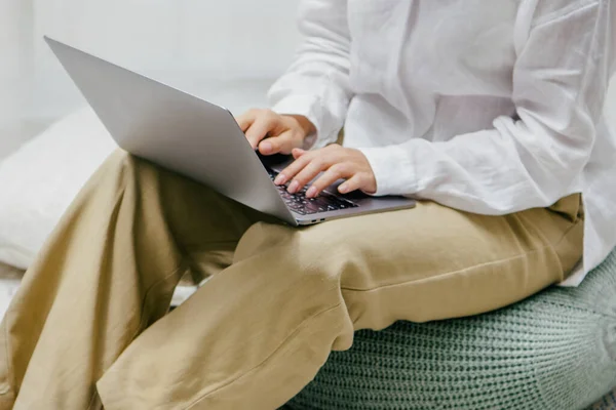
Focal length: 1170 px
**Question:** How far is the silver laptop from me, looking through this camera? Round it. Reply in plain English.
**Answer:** Maybe 1.2 meters.

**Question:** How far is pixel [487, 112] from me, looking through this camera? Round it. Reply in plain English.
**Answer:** Maybe 1.5 meters.

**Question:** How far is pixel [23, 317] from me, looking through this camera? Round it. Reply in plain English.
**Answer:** Maybe 1.4 meters.

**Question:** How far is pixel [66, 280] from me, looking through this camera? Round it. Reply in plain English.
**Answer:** Maybe 1.4 meters.

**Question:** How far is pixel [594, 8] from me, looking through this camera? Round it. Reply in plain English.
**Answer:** Maybe 1.3 meters.

